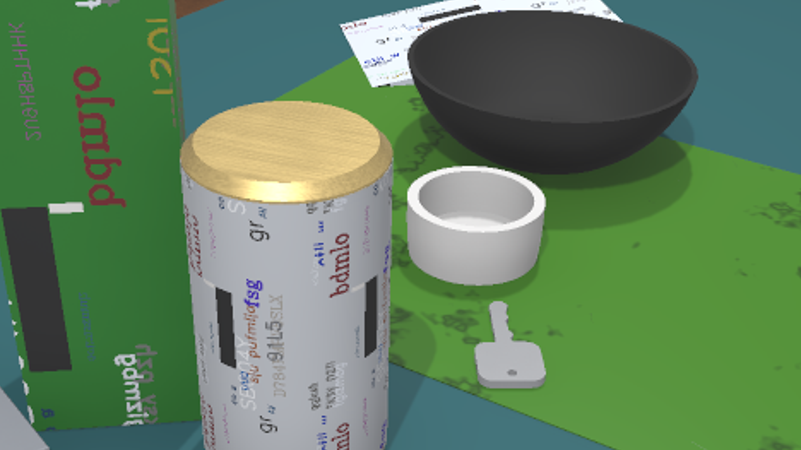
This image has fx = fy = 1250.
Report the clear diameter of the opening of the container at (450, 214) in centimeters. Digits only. 5.2
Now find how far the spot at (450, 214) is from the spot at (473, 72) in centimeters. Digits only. 13.7
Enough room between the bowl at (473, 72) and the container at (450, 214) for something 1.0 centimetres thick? Yes
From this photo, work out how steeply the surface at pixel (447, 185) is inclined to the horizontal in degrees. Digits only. 89
